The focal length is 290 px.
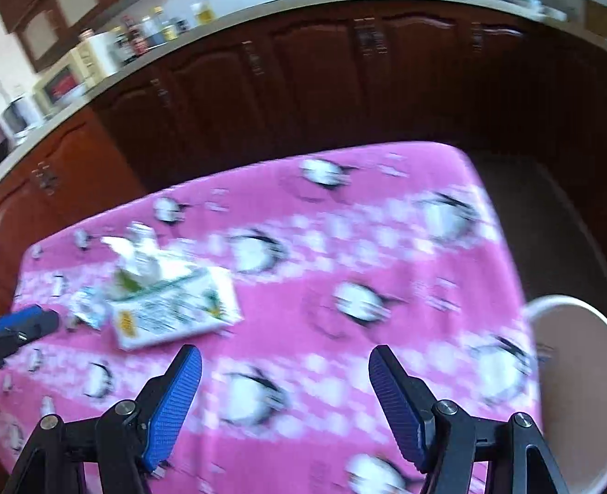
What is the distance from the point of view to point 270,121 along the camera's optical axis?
1.083 m

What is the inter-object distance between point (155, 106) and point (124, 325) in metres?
1.128

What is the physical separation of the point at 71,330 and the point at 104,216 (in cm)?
17.8

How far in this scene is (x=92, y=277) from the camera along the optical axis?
0.344m

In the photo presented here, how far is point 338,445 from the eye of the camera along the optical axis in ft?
0.510

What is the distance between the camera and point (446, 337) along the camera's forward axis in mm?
187

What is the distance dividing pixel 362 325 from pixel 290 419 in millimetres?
89

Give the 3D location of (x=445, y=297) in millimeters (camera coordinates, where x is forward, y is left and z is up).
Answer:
(207, -115, -37)

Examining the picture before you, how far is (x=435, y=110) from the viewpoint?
98.1 centimetres

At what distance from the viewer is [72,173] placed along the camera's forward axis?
2.837 feet

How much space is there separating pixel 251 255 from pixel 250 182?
83mm

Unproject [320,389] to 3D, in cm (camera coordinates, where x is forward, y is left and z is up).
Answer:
(18.6, -1.4, -10.1)

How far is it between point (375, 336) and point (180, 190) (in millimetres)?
278

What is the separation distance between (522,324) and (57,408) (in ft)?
1.618

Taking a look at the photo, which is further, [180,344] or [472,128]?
[472,128]

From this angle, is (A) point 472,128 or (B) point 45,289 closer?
(B) point 45,289

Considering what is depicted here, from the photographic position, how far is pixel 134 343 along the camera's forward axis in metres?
0.221

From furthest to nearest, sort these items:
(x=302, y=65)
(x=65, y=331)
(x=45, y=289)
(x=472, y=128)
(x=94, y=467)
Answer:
(x=472, y=128), (x=302, y=65), (x=45, y=289), (x=65, y=331), (x=94, y=467)

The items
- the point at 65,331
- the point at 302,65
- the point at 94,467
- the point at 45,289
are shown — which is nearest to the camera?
the point at 94,467

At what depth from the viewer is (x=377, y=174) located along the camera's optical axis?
27.6 centimetres

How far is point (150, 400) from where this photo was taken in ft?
0.227

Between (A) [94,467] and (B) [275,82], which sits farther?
(B) [275,82]

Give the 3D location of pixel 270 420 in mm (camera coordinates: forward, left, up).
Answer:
(177, 22, -124)
